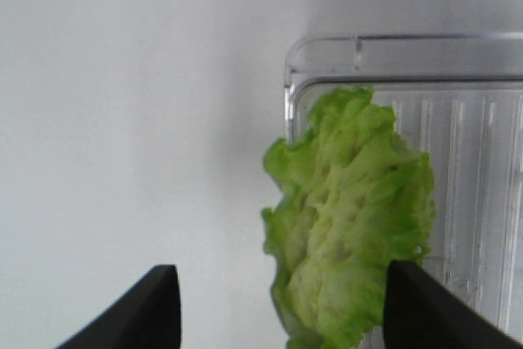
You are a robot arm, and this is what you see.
Measured at the fingertips, my distance to the lettuce is 0.061 metres.
